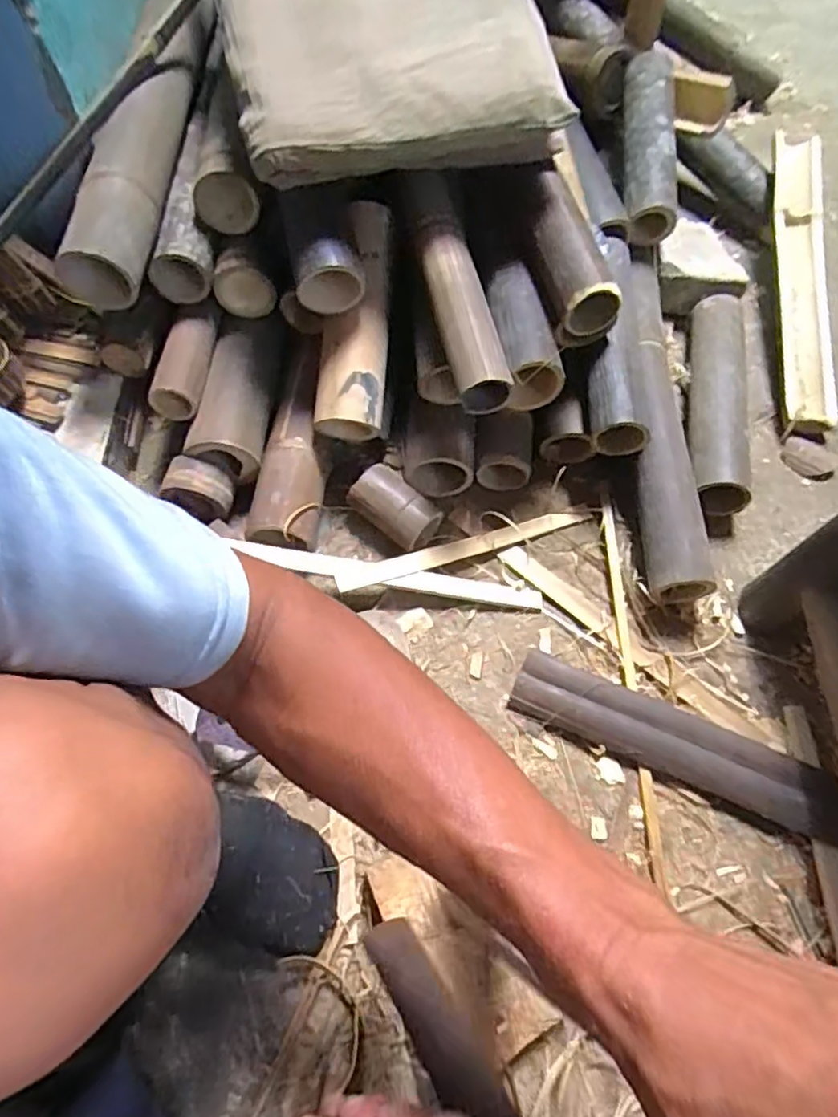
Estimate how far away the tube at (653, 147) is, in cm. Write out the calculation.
Edge pixels: (647, 50), (651, 246)
Real span ≈ 25.0 cm
Span in the image = √((651 - 647)² + (246 - 50)²) = 196 px
Focal length ≈ 630 px
Distance = focal length · real span / span in the image = 630 · 25.0 / 196 = 80.4 cm
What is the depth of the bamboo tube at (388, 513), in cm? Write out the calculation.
Edge pixels: (359, 476), (432, 539)
Real span ≈ 10.5 cm
Span in the image = √((432 - 359)² + (539 - 476)²) = 96 px
Distance = focal length · real span / span in the image = 630 · 10.5 / 96 = 68.9 cm
